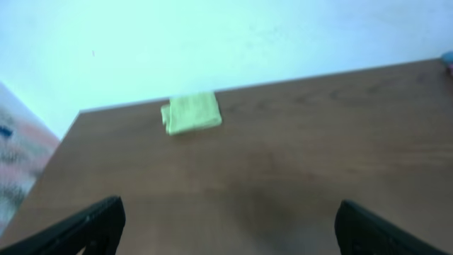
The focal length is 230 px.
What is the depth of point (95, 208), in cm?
7.8
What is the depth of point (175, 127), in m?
0.61
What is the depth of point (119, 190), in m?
0.53
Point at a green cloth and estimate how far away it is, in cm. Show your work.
Pixel: (191, 113)
Edges: (163, 118), (218, 107)
Span in pixels = √((218 - 163)² + (118 - 107)²) = 56 px
True span ≈ 15.5 cm
Distance from the camera = focal length · true span / span in pixels = 230 · 15.5 / 56 = 63.7 cm
